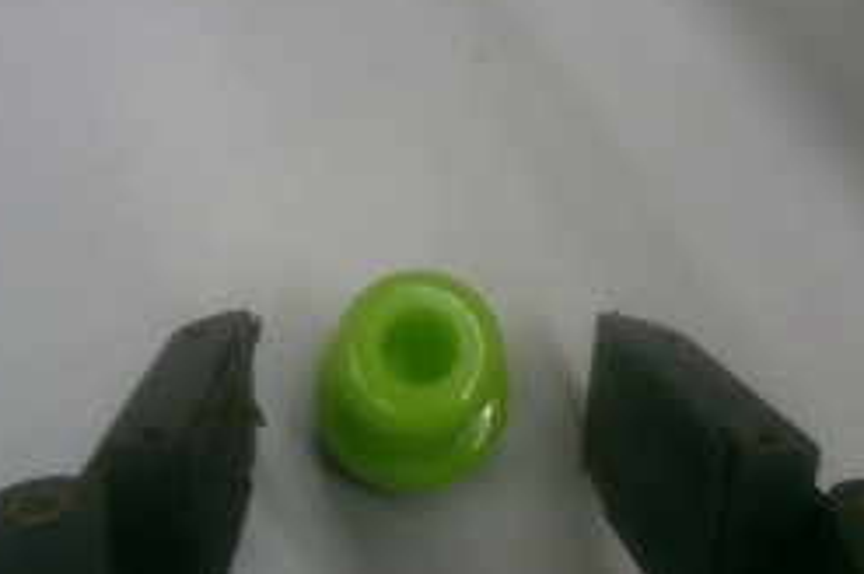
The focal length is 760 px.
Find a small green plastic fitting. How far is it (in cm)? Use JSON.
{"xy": [411, 379], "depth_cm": 10.0}
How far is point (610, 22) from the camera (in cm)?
12.9
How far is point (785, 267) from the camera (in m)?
0.12
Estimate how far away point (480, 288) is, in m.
0.12
